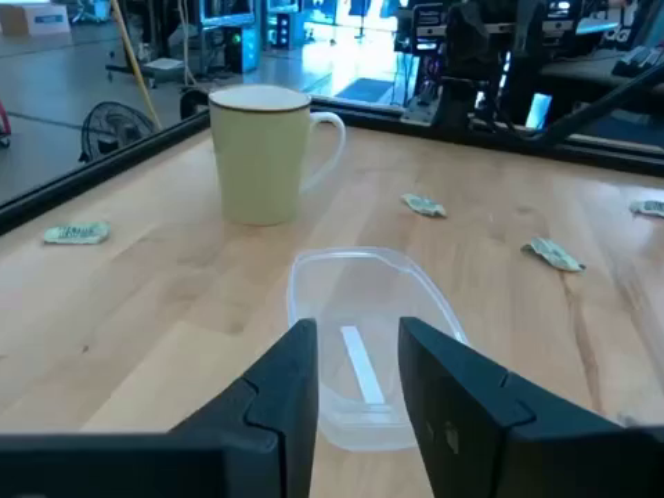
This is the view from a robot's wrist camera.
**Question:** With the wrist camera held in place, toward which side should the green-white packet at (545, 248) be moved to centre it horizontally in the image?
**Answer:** Left.

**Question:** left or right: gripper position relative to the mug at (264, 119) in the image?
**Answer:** Right.

